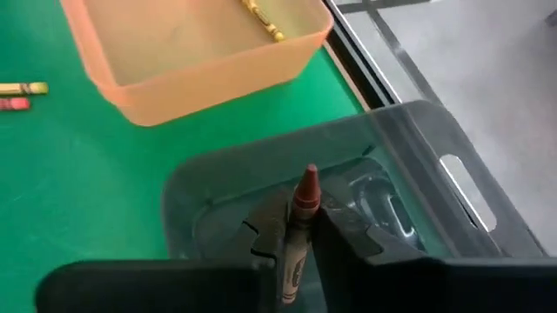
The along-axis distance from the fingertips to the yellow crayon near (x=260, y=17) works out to 23.3 centimeters.
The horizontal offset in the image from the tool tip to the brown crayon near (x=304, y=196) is 0.2 centimeters left.
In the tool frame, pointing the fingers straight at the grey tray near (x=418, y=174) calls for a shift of 10.6 centimeters right and 4.3 centimeters down.
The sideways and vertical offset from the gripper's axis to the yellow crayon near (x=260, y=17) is 2.8 centimeters left and 8.5 centimeters up.
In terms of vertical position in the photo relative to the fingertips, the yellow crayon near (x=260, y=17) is further up.
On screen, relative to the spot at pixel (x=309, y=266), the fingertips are higher.
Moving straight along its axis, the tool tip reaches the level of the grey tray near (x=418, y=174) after 11.7 centimeters.
